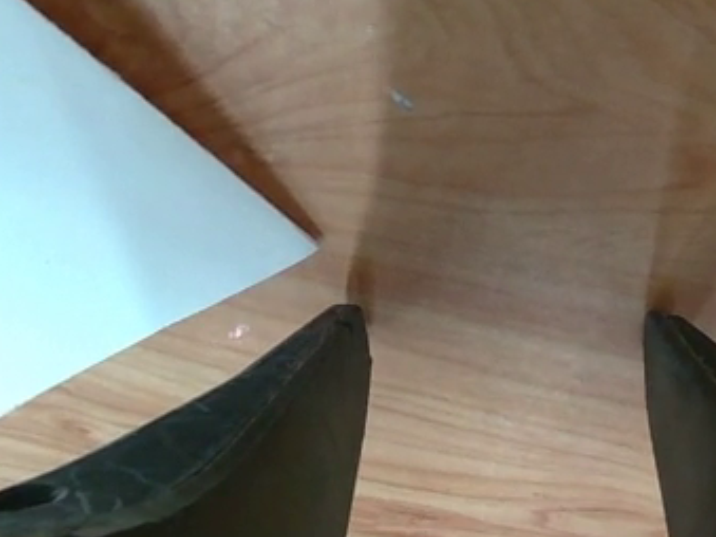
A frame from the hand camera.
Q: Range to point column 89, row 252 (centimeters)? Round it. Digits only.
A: 16
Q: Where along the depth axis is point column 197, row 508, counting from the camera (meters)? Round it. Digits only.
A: 0.08
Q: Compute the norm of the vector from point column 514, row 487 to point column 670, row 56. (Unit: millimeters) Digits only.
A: 94
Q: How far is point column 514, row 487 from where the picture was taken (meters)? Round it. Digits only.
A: 0.18
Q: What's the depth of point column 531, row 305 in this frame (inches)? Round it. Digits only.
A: 6
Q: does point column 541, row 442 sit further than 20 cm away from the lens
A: no
